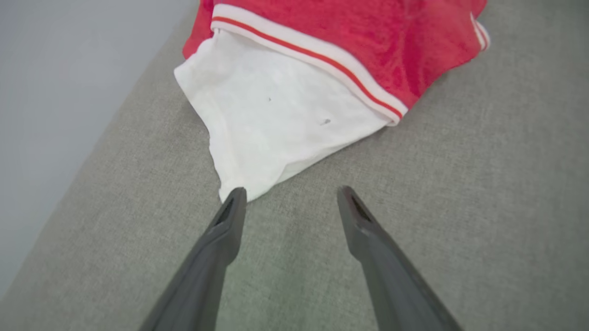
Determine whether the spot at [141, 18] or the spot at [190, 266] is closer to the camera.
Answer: The spot at [190, 266].
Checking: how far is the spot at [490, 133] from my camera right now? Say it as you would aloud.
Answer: One hundred fifty-five millimetres.
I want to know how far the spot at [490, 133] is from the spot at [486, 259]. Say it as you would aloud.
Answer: Eighty-five millimetres.
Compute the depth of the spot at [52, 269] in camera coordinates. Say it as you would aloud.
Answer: One hundred ninety-one millimetres.
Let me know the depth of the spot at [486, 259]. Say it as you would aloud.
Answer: One hundred thirty-one millimetres.
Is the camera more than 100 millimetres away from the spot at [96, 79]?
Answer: Yes.
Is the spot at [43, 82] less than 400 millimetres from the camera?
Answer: Yes.
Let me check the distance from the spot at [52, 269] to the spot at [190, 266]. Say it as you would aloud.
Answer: Two hundred thirty-two millimetres.
